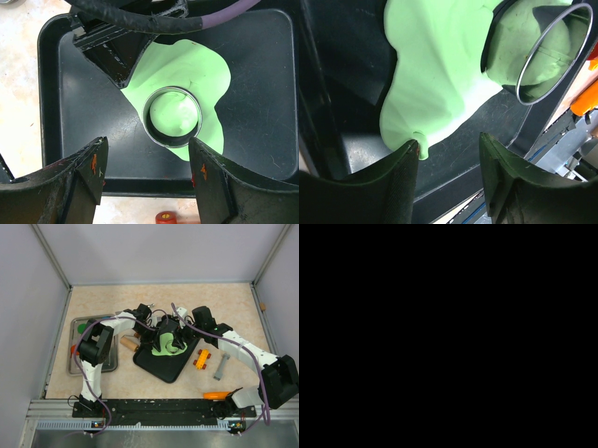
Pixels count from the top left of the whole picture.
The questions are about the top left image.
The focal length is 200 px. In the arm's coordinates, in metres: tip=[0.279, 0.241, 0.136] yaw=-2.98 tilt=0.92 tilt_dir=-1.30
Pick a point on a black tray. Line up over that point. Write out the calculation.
Black tray: at (258, 140)
Spot straight below the gripper: (161, 132)
Error right in the picture ≈ 0.120 m
Error up in the picture ≈ -0.009 m
Picture right, in the arm's axes = (cos(yaw), sin(yaw)) = (cos(-2.98), sin(-2.98)) = (-0.987, -0.161)
Picture up, in the arm's axes = (-sin(yaw), cos(yaw)) = (0.161, -0.987)
Move = error right × picture right + error up × picture up = 0.120 × (-0.987, -0.161) + (-0.009) × (0.161, -0.987) = (-0.120, -0.010) m
Target = tip + move = (0.279, 0.241) + (-0.120, -0.010) = (0.159, 0.231) m
Length of the move = √((-0.120)² + (-0.010)²) = 0.120 m
Lined up before moving (within 0.02 m)? 0.120 ≥ 0.02, so no
